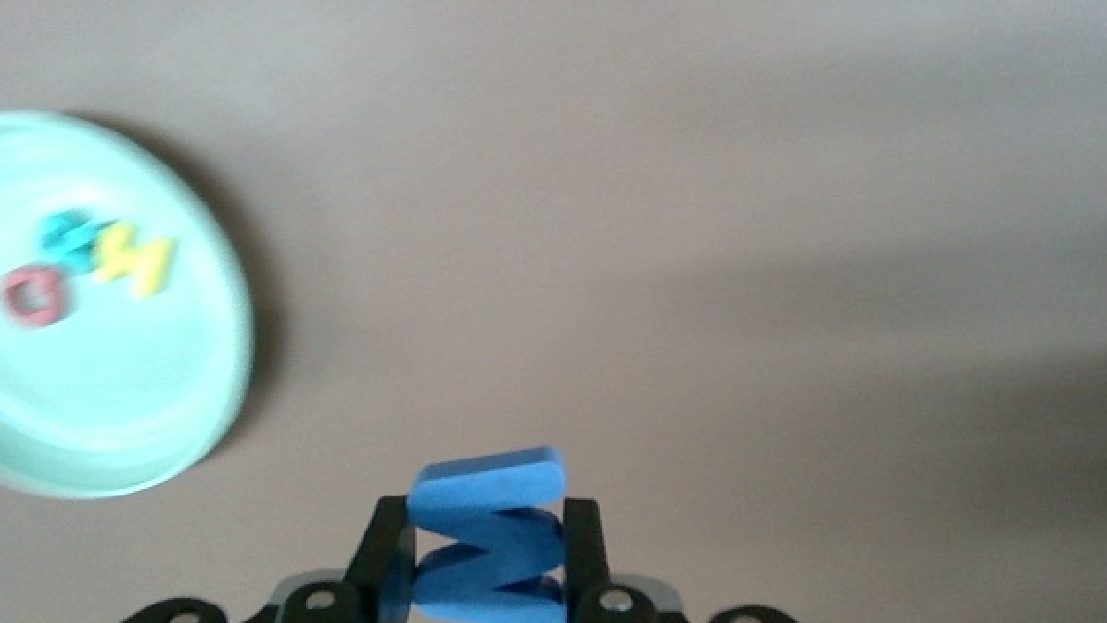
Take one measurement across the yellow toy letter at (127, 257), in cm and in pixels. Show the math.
True size ≈ 3.8 cm
Opposite edges: (96, 245), (167, 274)
Size in pixels = sqrt((167 - 96)^2 + (274 - 245)^2) = 77 px
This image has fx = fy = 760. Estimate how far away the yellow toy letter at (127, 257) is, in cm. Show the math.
Depth = focal length * true size / size in pixels = 760 * 3.8 / 77 = 37.5 cm
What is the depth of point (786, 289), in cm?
36.8
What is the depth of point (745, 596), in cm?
41.7
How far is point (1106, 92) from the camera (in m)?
0.333
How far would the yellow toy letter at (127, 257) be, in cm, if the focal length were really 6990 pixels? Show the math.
Depth = focal length * true size / size in pixels = 6990 * 3.8 / 77 = 345.0 cm
